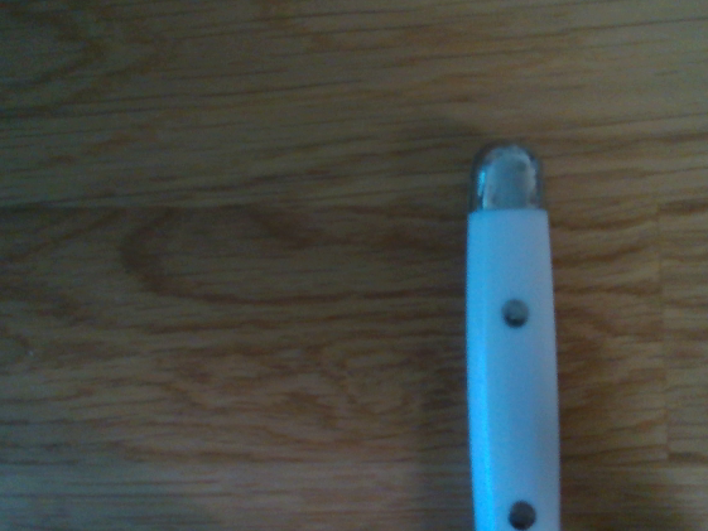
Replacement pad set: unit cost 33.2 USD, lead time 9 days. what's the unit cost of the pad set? 33.2 USD
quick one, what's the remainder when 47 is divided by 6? The remainder is 5, since 6 times 7 is 42.
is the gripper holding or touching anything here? No gripper fingers are visible, so I can't see it holding or touching anything.
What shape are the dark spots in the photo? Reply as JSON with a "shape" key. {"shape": "round"}
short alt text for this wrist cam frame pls White handle on wood-grain surface
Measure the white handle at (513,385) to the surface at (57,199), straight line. about 3.9 in
